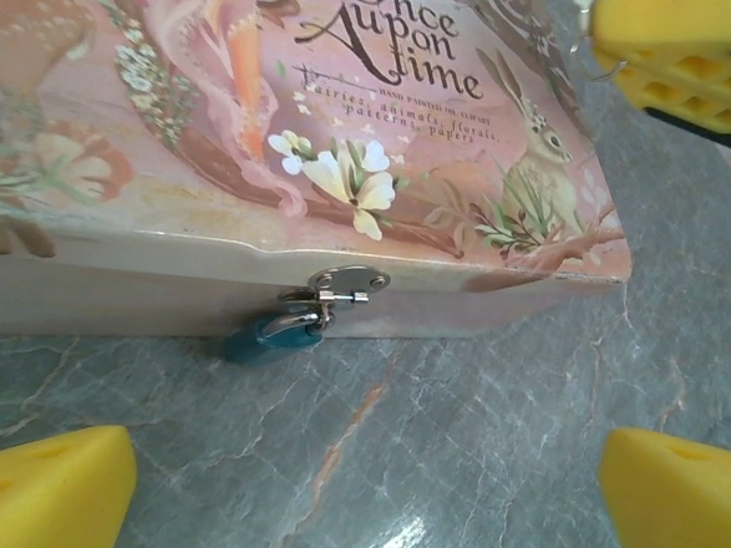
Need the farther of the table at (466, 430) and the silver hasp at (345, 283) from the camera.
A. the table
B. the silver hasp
A. the table
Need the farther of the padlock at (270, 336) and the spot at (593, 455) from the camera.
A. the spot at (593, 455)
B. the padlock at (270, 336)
A. the spot at (593, 455)
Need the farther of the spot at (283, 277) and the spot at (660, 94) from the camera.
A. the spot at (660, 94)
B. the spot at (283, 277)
A. the spot at (660, 94)
